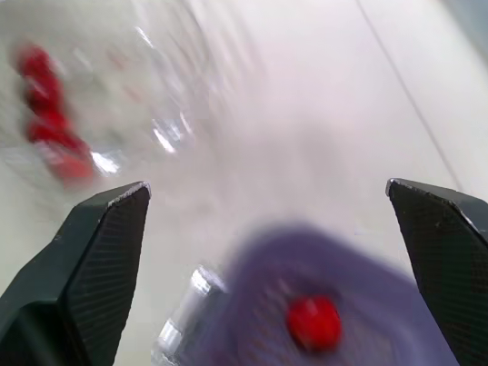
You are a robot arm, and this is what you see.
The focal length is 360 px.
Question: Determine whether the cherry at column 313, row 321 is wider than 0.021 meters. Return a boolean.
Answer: True

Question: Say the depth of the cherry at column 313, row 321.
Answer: Approximately 0.206 meters

